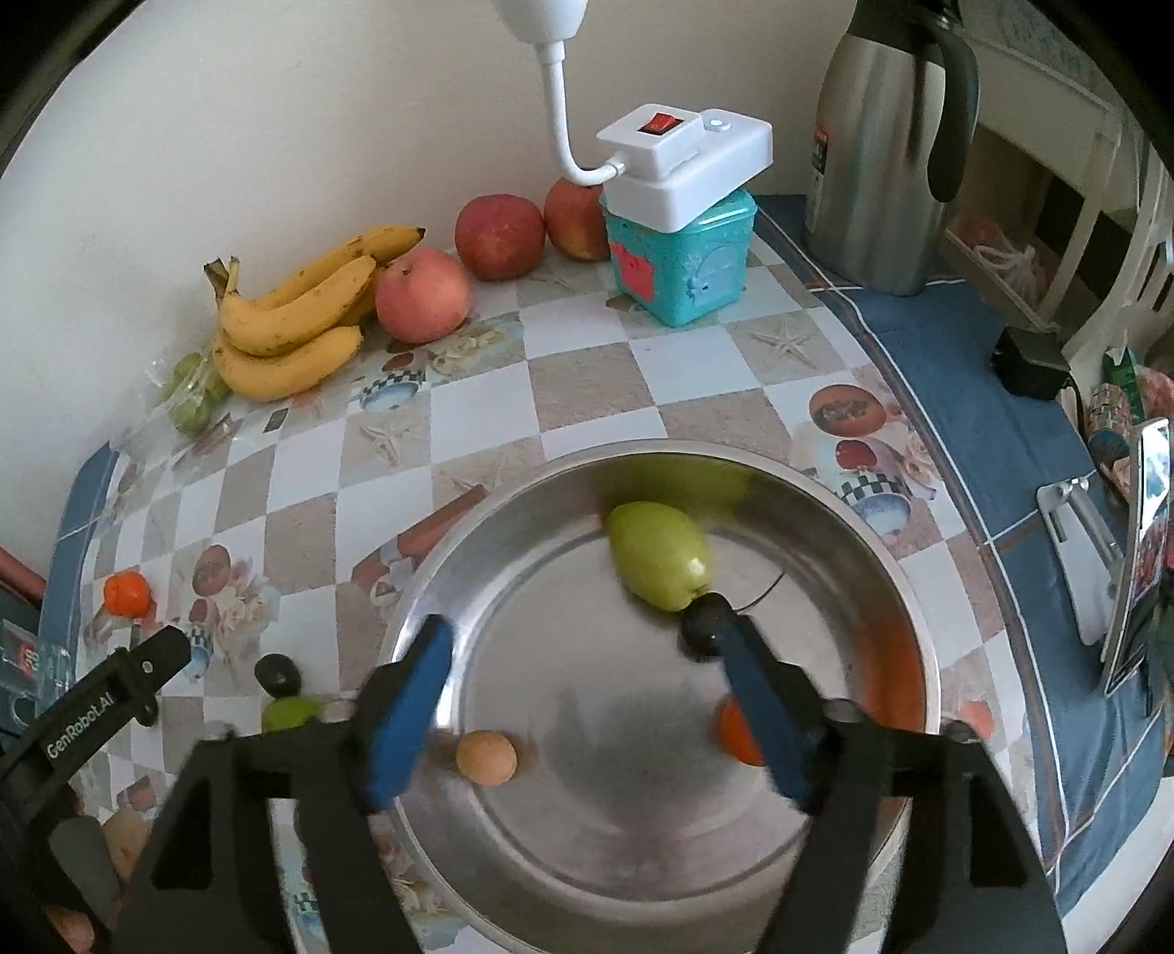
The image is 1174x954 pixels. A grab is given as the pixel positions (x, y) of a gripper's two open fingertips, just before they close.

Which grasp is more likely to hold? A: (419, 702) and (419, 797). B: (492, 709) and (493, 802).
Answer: B

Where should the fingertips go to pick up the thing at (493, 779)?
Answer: [[479, 706], [507, 806]]

